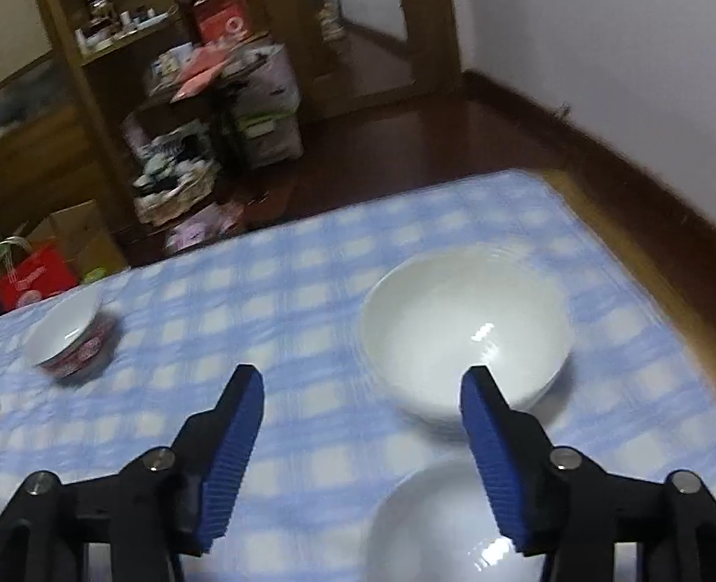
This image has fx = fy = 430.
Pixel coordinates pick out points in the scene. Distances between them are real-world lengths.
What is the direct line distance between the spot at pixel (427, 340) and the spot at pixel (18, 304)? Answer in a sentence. Going straight from the spot at pixel (427, 340) to the spot at pixel (18, 304) covers 116.8 centimetres.
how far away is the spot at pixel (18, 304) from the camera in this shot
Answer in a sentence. Looking through the camera, the spot at pixel (18, 304) is about 93.0 centimetres away.
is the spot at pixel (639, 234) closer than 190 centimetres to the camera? Yes
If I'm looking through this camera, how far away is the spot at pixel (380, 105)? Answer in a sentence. The spot at pixel (380, 105) has a depth from the camera of 196.8 centimetres.
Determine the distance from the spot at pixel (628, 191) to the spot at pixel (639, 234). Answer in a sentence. distance from the spot at pixel (628, 191) to the spot at pixel (639, 234) is roughly 19.4 centimetres
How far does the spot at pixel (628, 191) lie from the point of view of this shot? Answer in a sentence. From where the picture was taken, the spot at pixel (628, 191) is about 112.0 centimetres away.
